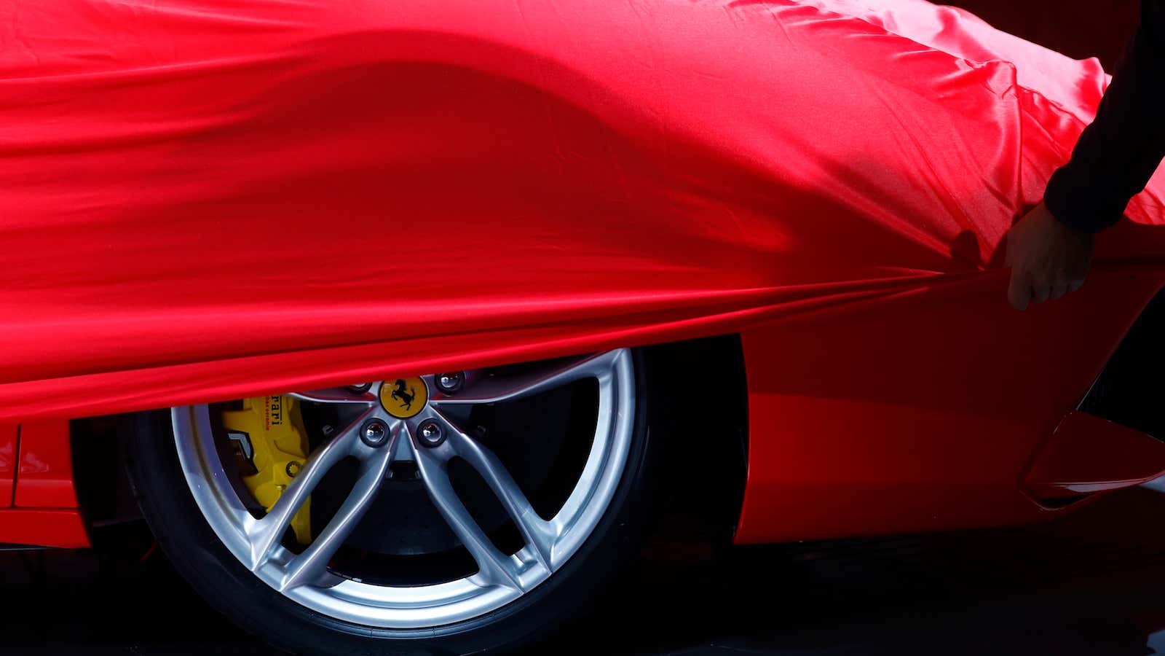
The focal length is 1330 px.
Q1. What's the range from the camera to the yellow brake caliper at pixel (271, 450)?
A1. 1.54 metres

